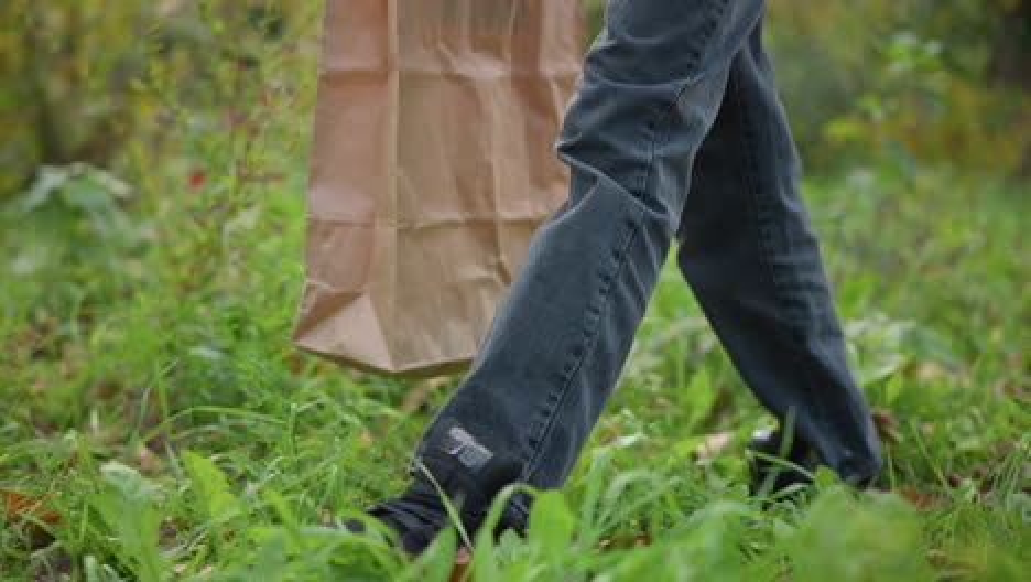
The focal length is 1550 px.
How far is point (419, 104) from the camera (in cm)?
219.5
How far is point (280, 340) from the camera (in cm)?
269.0
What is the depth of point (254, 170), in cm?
277.0
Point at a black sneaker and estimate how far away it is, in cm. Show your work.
Pixel: (454, 479)
Endpoints: (351, 530), (498, 453)
Span in the image = sqrt((498 - 351)^2 + (530 - 453)^2) = 166 px
Real span ≈ 21.0 cm
Depth = focal length * real span / span in the image = 1550 * 21.0 / 166 = 196.1 cm
